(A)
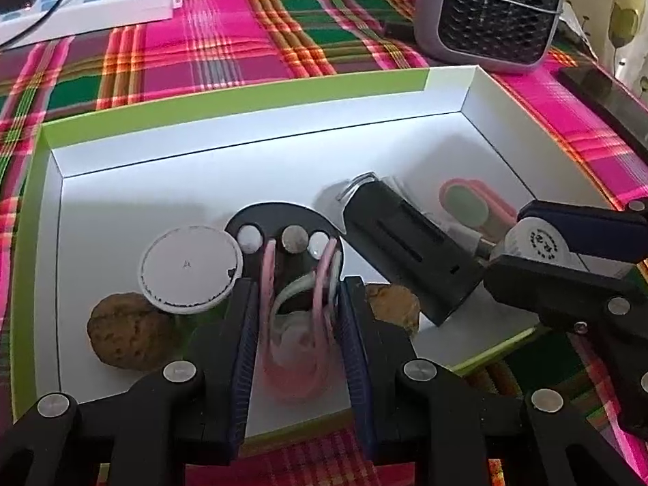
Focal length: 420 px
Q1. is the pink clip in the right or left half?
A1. Right

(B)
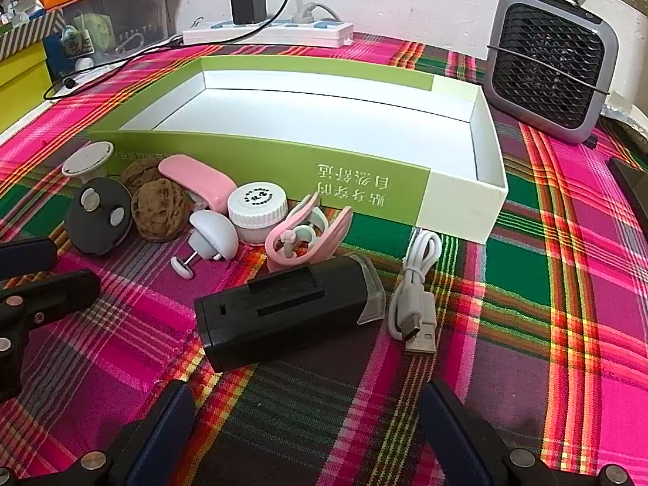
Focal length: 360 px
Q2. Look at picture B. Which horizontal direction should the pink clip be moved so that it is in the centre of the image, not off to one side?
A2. Right

